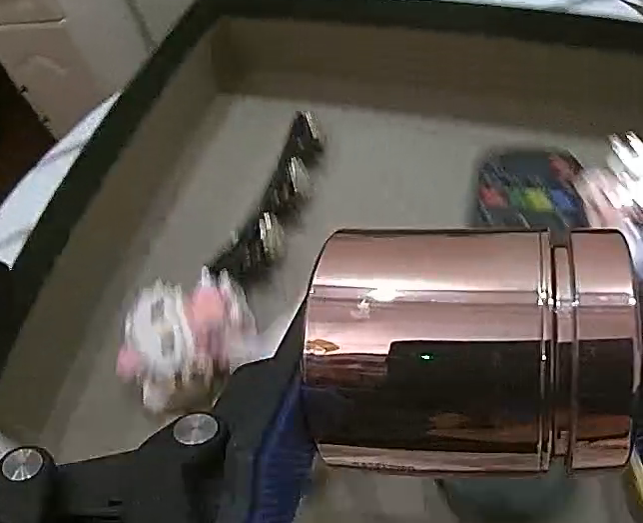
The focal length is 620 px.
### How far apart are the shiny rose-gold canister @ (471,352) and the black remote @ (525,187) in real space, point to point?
Best guess: 162 millimetres.

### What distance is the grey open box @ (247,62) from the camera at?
319 millimetres or so.

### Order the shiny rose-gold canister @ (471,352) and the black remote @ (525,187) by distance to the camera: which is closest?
The shiny rose-gold canister is closest.

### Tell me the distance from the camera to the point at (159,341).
Depth: 229 millimetres.

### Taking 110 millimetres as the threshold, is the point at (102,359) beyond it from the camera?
yes

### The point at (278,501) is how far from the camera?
Estimated at 82 millimetres.

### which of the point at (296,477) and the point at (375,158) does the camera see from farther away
That's the point at (375,158).

